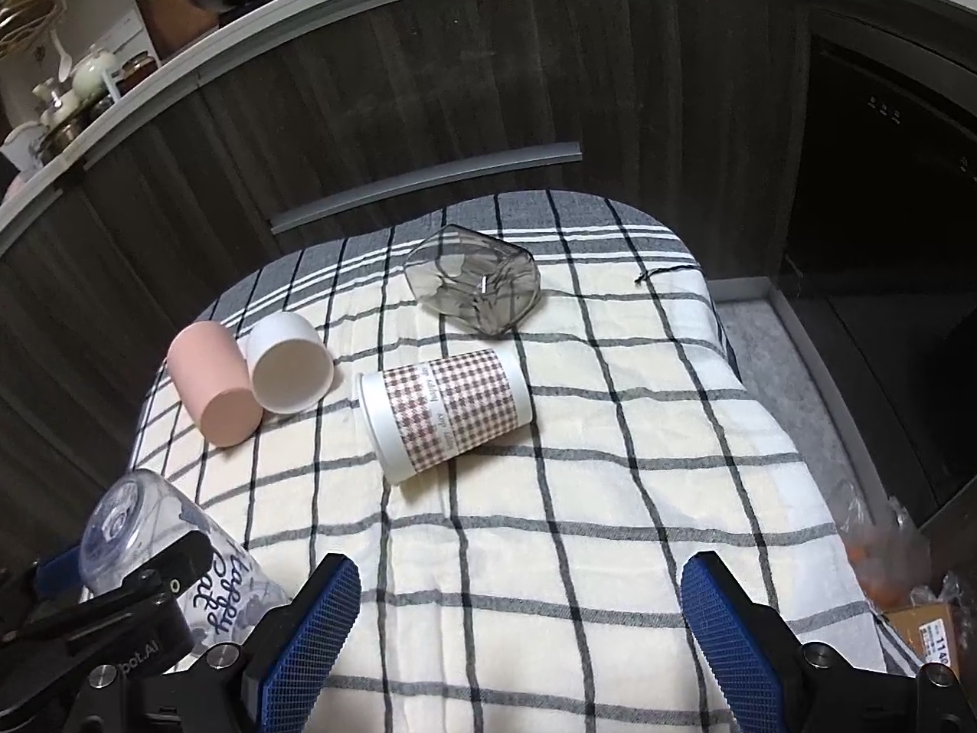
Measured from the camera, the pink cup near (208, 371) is 12.5 inches away.
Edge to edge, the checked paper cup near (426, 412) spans 2.2 inches.
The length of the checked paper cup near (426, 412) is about 3.6 inches.
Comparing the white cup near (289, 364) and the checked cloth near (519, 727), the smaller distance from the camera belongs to the checked cloth.
